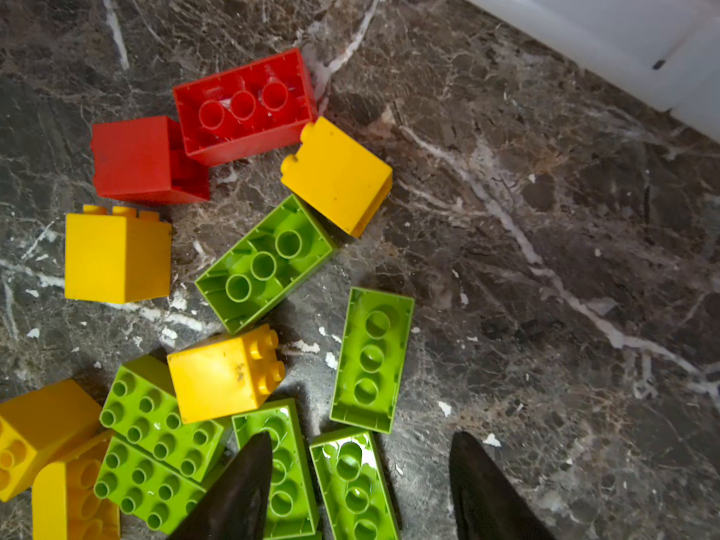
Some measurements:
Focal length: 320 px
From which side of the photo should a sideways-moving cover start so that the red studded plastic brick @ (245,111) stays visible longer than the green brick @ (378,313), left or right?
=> right
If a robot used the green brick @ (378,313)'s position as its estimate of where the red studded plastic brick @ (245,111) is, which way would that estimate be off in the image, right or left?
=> right
